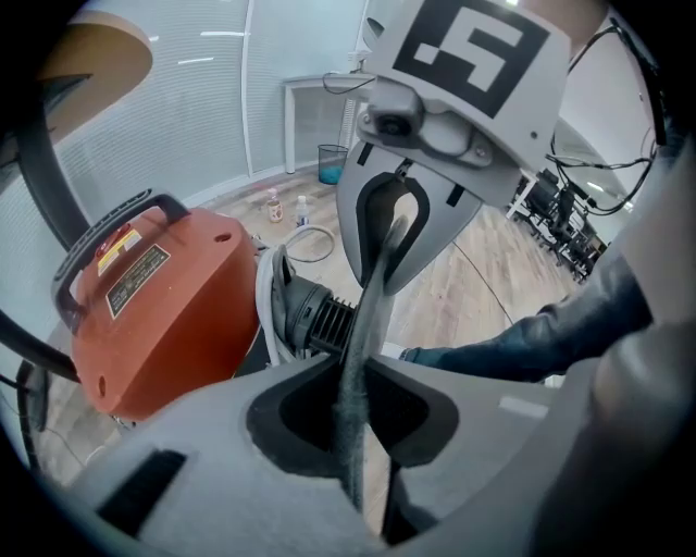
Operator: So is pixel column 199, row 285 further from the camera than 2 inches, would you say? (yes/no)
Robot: yes
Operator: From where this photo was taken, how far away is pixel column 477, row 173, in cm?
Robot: ~7.1 centimetres
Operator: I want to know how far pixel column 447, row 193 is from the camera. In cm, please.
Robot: ~8.7 centimetres
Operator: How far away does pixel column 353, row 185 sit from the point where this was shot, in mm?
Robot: ~113 millimetres
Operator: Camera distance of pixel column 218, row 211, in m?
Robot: ~0.800 metres
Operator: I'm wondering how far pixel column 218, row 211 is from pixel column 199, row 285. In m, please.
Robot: ~1.078 metres
